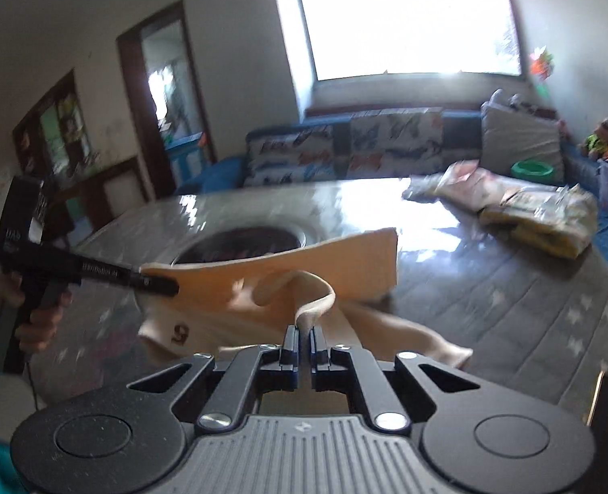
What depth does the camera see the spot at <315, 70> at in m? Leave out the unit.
2.54
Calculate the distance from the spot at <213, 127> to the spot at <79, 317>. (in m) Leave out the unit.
2.24
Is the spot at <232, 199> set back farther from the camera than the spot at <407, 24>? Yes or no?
no
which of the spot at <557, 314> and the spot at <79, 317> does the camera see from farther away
spot at <79, 317>
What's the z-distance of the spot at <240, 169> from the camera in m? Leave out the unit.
2.03
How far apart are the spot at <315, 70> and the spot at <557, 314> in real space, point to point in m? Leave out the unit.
2.92
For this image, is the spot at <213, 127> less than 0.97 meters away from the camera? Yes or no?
no
